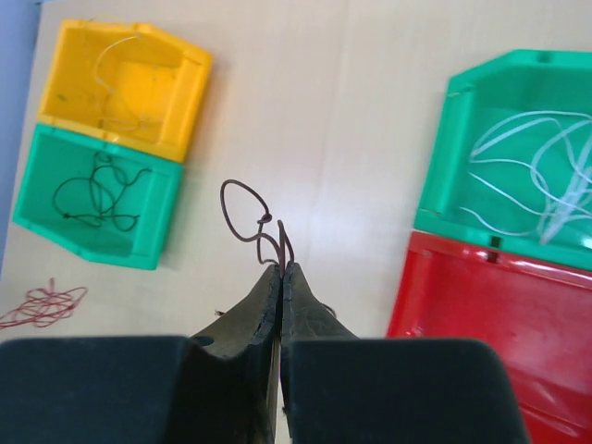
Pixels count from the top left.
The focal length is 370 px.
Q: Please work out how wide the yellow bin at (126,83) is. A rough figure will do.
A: 118 mm.
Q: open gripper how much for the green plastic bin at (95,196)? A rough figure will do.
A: 118 mm.
